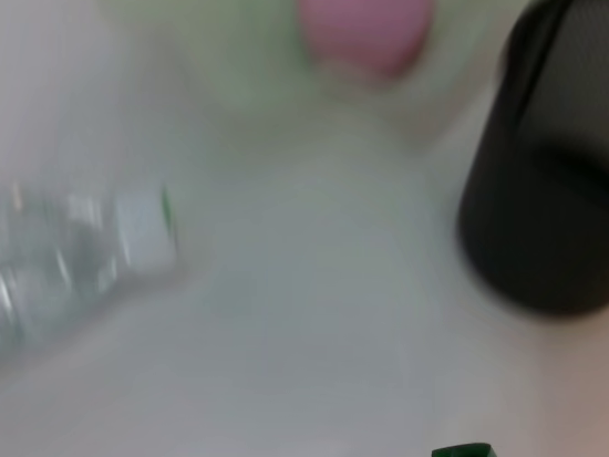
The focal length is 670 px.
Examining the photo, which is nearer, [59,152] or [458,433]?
[458,433]

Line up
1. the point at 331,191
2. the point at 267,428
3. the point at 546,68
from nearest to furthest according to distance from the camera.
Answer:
the point at 546,68 < the point at 267,428 < the point at 331,191

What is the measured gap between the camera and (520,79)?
0.236 metres

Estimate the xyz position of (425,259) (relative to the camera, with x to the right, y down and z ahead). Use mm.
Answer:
(55, 14, 303)

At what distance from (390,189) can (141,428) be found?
153 mm

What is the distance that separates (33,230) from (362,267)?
0.513 feet

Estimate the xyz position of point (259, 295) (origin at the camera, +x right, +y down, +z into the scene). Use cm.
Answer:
(-2.0, 3.0, 30.2)

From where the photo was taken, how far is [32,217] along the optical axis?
32.6 centimetres

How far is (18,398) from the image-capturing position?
292 mm

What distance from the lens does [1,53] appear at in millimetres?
366

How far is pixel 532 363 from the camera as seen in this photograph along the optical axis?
282mm

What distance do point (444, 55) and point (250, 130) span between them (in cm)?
10.7

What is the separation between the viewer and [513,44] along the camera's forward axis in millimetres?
222

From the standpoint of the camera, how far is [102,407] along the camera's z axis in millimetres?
288

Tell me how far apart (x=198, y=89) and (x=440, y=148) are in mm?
127

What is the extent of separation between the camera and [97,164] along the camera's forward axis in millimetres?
335

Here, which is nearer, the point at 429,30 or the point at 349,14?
the point at 349,14

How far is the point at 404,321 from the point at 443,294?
2.1 cm

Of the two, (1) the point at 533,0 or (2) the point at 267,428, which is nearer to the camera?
(2) the point at 267,428

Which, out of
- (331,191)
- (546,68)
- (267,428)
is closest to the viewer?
(546,68)

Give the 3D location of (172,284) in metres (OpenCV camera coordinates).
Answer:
(-0.060, 0.026, 0.307)

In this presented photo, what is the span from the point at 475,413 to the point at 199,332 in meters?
0.122

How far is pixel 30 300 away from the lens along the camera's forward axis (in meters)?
0.310
